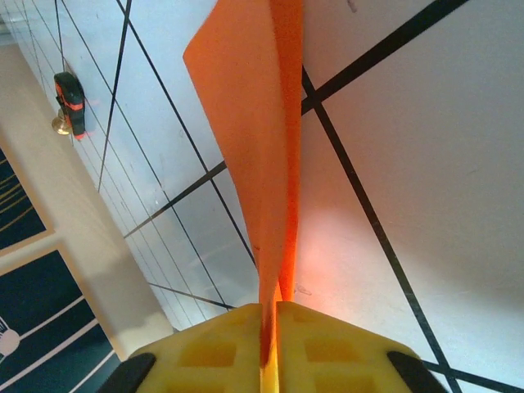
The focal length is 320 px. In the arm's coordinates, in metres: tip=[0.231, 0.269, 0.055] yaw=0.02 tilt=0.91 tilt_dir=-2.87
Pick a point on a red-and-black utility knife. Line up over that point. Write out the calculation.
Red-and-black utility knife: pixel (70, 93)
Where the gripper would land: (362, 249)
Error right in the image ~ -0.348 m
Error up in the image ~ -0.029 m, ignoring height (the point only appears above the landing spot because of the viewpoint)
Image right, in the arm's axes = (cos(yaw), sin(yaw)) = (cos(0.02), sin(0.02)) = (1.000, 0.020)
Image up, in the arm's axes = (-sin(yaw), cos(yaw)) = (-0.020, 1.000)
Move = error right * image right + error up * image up = -0.348 * (1.000, 0.020) + (-0.029) * (-0.020, 1.000) = (-0.347, -0.036) m
Goal = tip + move = (0.231, 0.269) + (-0.347, -0.036) = (-0.116, 0.233) m
Length of the move = sqrt((-0.347)**2 + (-0.036)**2) = 0.349 m
Lined up before moving (within 0.02 m)? 0.349 >= 0.02, so no
